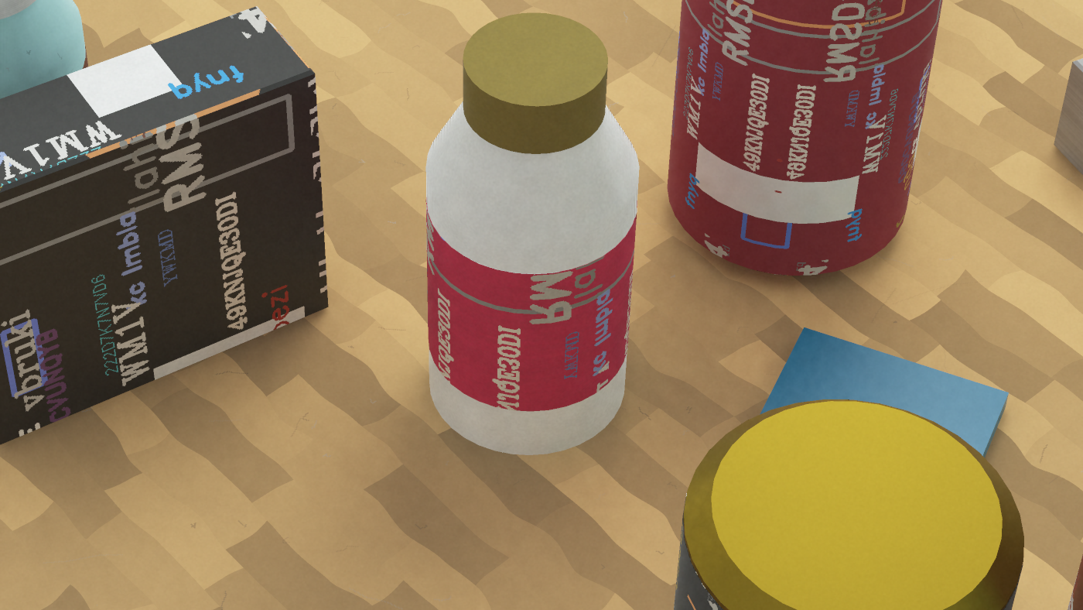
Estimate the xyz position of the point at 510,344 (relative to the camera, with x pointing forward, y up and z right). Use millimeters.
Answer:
(544, -9, -7)

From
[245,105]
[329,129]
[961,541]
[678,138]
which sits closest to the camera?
[961,541]

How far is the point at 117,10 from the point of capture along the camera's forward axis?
678mm

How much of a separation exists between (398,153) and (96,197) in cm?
12.2

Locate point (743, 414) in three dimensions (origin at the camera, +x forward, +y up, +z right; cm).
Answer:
(58.0, -2.5, 4.7)

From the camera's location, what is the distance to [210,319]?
580 mm

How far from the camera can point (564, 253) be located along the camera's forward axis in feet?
1.723

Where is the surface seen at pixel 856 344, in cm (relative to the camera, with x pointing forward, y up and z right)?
(58.9, -0.9, 7.4)

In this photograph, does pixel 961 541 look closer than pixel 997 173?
Yes

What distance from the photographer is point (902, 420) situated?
0.399 metres

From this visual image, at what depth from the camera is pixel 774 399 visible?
0.576m

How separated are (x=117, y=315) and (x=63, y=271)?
0.073 ft

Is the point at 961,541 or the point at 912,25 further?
the point at 912,25

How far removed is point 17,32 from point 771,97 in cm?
17.0

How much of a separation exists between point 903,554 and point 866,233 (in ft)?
0.750

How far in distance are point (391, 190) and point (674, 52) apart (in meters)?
0.093

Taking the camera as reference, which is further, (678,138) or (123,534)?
(678,138)

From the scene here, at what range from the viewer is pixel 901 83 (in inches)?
22.45

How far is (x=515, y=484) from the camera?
56.4 cm

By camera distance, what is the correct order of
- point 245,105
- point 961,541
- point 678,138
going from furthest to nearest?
point 678,138
point 245,105
point 961,541

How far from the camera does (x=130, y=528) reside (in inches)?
21.74

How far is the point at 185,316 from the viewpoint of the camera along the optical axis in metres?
0.574

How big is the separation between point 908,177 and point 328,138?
5.89 inches
